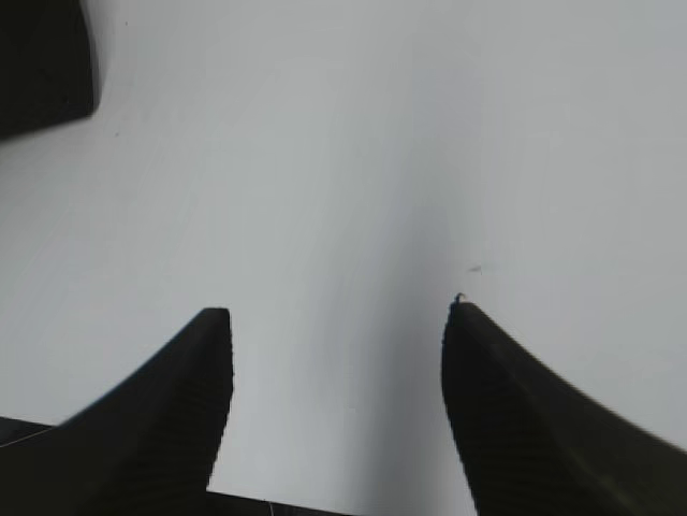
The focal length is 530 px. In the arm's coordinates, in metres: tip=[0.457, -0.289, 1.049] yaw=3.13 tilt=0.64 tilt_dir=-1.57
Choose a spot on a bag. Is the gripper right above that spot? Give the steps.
Bag: at (43, 59)
Going straight down, the gripper lands at: (337, 350)
Error right in the picture ~ -0.192 m
Error up in the picture ~ 0.188 m
Picture right, in the arm's axes = (cos(yaw), sin(yaw)) = (cos(3.13), sin(3.13)) = (-1.000, 0.012)
Picture up, in the arm's axes = (-sin(yaw), cos(yaw)) = (-0.012, -1.000)
Move = error right * picture right + error up * picture up = -0.192 * (-1.000, 0.012) + 0.188 * (-0.012, -1.000) = (0.190, -0.190) m
New position = tip + move = (0.457, -0.289) + (0.190, -0.190) = (0.647, -0.479) m
Distance to move = sqrt(0.190**2 + (-0.190)**2) = 0.269 m
Lined up (within 0.02 m)? 0.269 >= 0.02, so no
